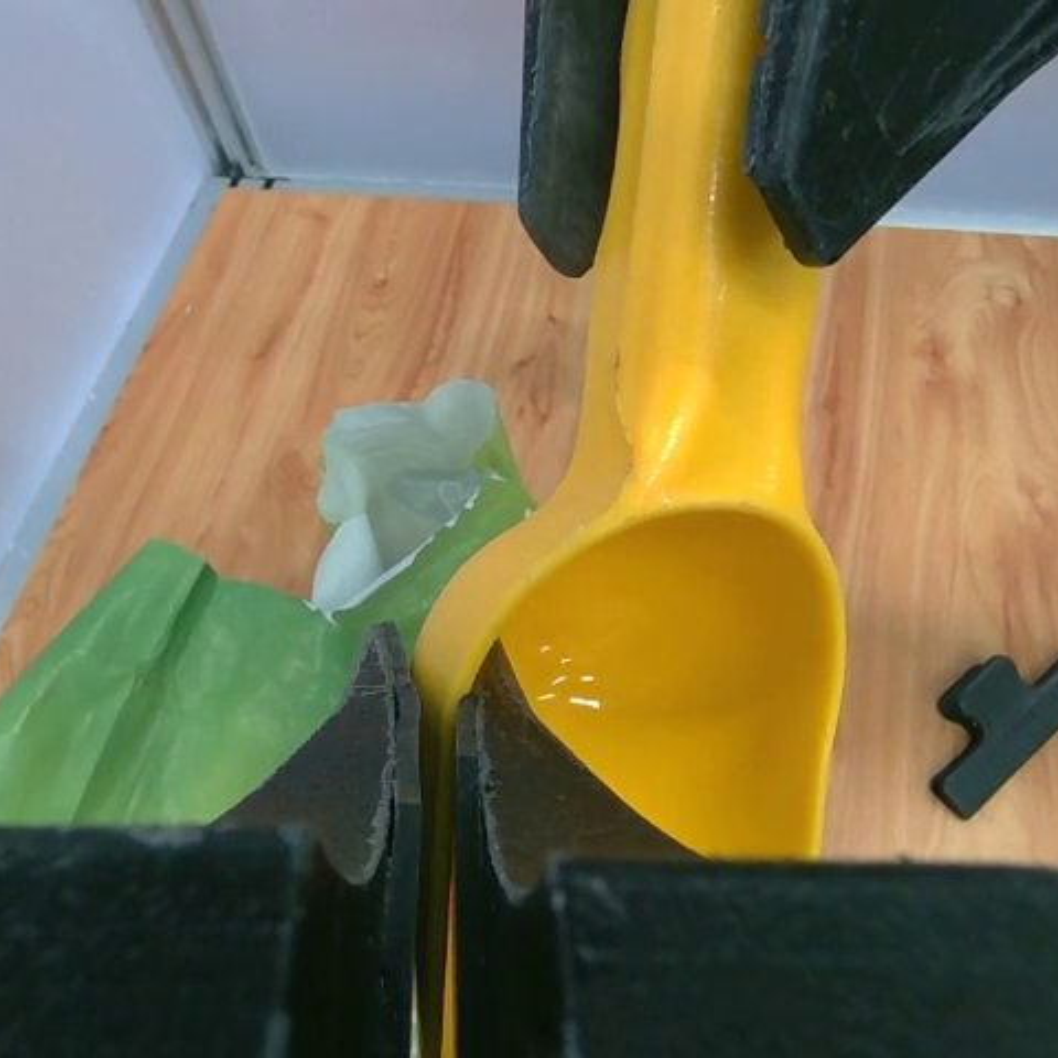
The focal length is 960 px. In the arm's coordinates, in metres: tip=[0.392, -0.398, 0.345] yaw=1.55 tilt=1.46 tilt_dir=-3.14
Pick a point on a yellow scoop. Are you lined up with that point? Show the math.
Yellow scoop: at (655, 596)
Spot straight below the gripper: (597, 966)
Offset right in the image: about 0.034 m
Offset up in the image: about 0.000 m
Image right, in the arm's axes = (cos(yaw), sin(yaw)) = (cos(1.55), sin(1.55)) = (0.021, 1.000)
Image up, in the arm's axes = (-sin(yaw), cos(yaw)) = (-1.000, 0.021)
Move = offset right * image right + offset up * image up = 0.034 * (0.021, 1.000) + 0.000 * (-1.000, 0.021) = (0.001, 0.034) m
Goal = tip + move = (0.392, -0.398) + (0.001, 0.034) = (0.393, -0.364) m
Length of the move = sqrt(0.001^2 + 0.034^2) = 0.034 m
Lined up (within 0.02 m)? 0.034 >= 0.02, so no
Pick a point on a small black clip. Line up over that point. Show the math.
Small black clip: at (1012, 715)
Spot straight below the gripper: (597, 966)
Offset right in the image: about 0.199 m
Offset up in the image: about 0.099 m
Image right, in the arm's axes = (cos(yaw), sin(yaw)) = (cos(1.55), sin(1.55)) = (0.021, 1.000)
Image up, in the arm's axes = (-sin(yaw), cos(yaw)) = (-1.000, 0.021)
Move = offset right * image right + offset up * image up = 0.199 * (0.021, 1.000) + 0.099 * (-1.000, 0.021) = (-0.095, 0.201) m
Goal = tip + move = (0.392, -0.398) + (-0.095, 0.201) = (0.297, -0.197) m
Length of the move = sqrt((-0.095)^2 + 0.201^2) = 0.222 m
Lined up to begin with (within 0.02 m)? 0.222 >= 0.02, so no
